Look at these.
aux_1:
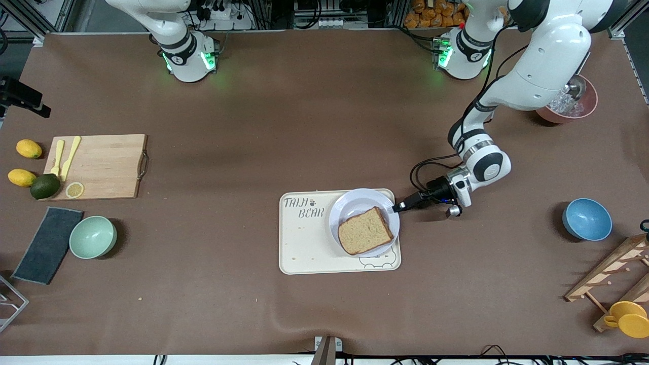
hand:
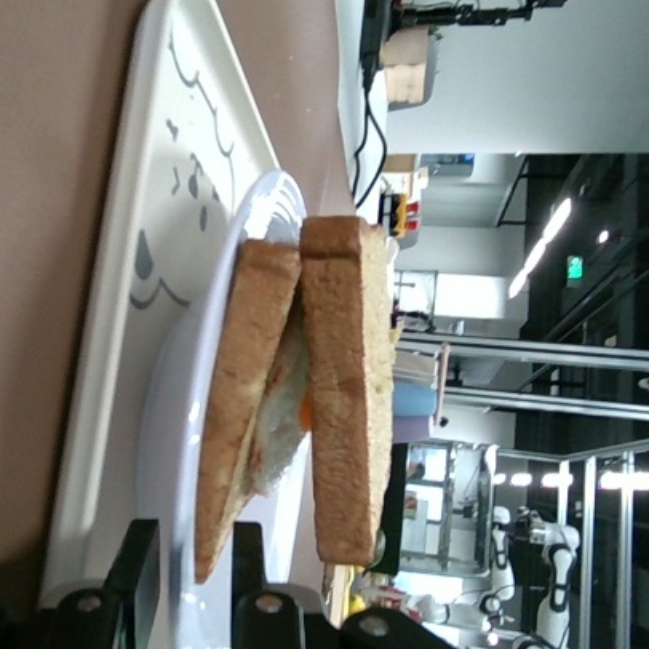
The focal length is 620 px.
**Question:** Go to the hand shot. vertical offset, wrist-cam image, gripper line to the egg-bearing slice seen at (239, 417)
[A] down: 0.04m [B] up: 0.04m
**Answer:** [B] up: 0.04m

